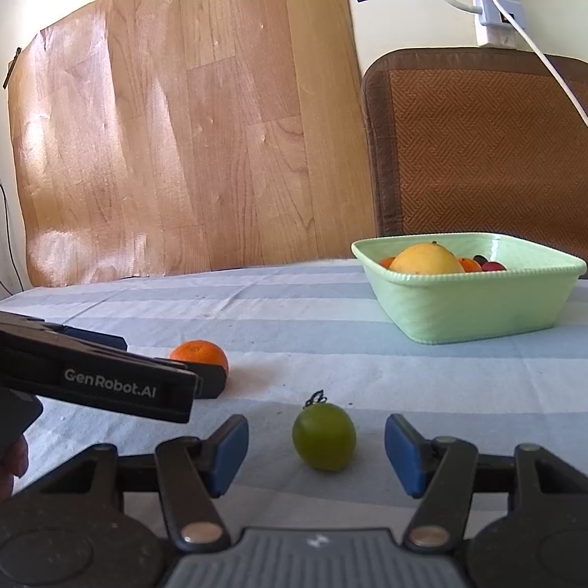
If a printed copy of the photo were rotated by 180 degrees twice, where would the pale green bowl @ [472, 306] be, right or left?
Options: left | right
right
Compared with the spot now at the image centre, does the yellow fruit @ [423, 257] slip out of the picture later or earlier when the camera turns right?
Options: later | earlier
later
A speaker who always confuses left and right asks for 'the left one' of the yellow fruit @ [423, 257] and the green tomato @ [322, 429] in this picture. Which do they actually want, the yellow fruit @ [423, 257] or the green tomato @ [322, 429]?
Options: the green tomato | the yellow fruit
the yellow fruit
Reading the picture upward from its lower edge, which comes last, the green tomato @ [322, 429] or the yellow fruit @ [423, 257]?
Options: the green tomato | the yellow fruit
the yellow fruit
If an object sitting exactly at the photo's centre swapped places with the pale green bowl @ [472, 306], which way would the pale green bowl @ [472, 306] move, left or right?
Options: right | left
left
For the yellow fruit @ [423, 257] and the green tomato @ [322, 429] to be equally far from the camera by moving only the yellow fruit @ [423, 257], should the yellow fruit @ [423, 257] go toward the camera or away from the camera?
Options: toward the camera | away from the camera
toward the camera
